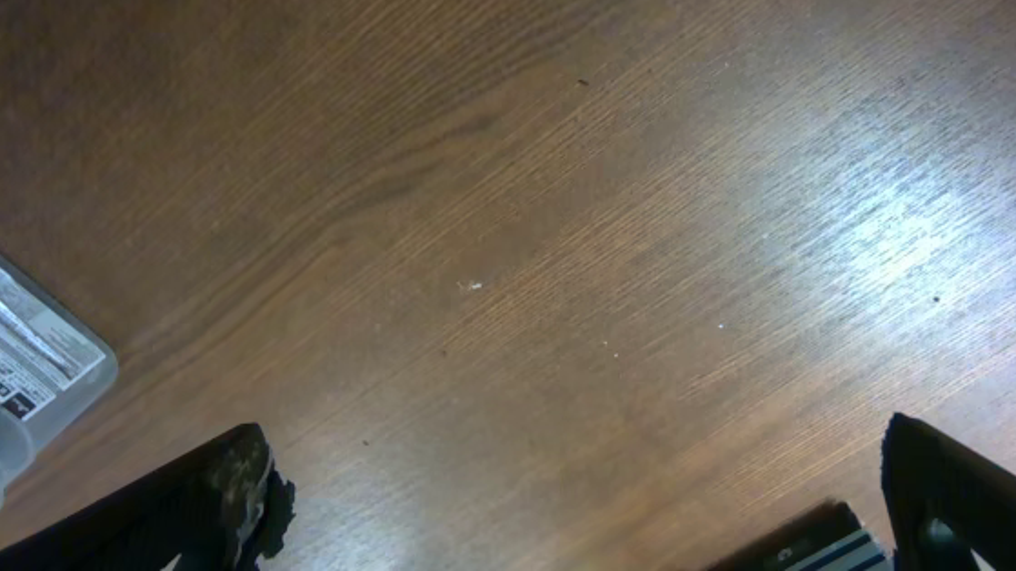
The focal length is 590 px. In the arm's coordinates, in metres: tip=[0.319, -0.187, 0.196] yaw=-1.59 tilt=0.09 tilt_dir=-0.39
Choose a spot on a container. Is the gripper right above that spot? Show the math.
Container: at (48, 368)
Going straight down, the gripper lands at: (542, 172)
Offset right in the image ≈ -0.236 m
Offset up in the image ≈ -0.088 m
Image right, in the arm's axes = (cos(yaw), sin(yaw)) = (cos(-1.59), sin(-1.59)) = (-0.019, -1.000)
Image up, in the arm's axes = (-sin(yaw), cos(yaw)) = (1.000, -0.019)
Move = offset right × image right + offset up × image up = -0.236 × (-0.019, -1.000) + (-0.088) × (1.000, -0.019) = (-0.084, 0.238) m
New position = tip + move = (0.319, -0.187) + (-0.084, 0.238) = (0.235, 0.051) m
Distance to move = √((-0.084)² + 0.238²) = 0.252 m
Lined up (within 0.02 m)? 0.252 ≥ 0.02, so no
